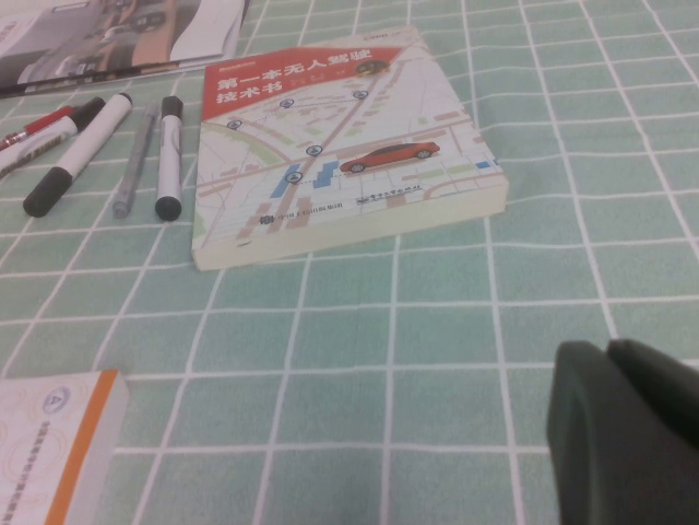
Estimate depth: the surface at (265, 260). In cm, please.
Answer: Estimated at 36.2 centimetres.
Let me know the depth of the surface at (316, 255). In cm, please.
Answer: 36.2 centimetres from the camera.
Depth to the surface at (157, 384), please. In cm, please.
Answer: The surface at (157, 384) sits about 30.4 centimetres away.
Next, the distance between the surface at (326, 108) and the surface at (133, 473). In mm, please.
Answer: roughly 267 millimetres
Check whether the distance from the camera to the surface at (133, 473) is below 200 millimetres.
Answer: no
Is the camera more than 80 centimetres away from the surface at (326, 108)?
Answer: no
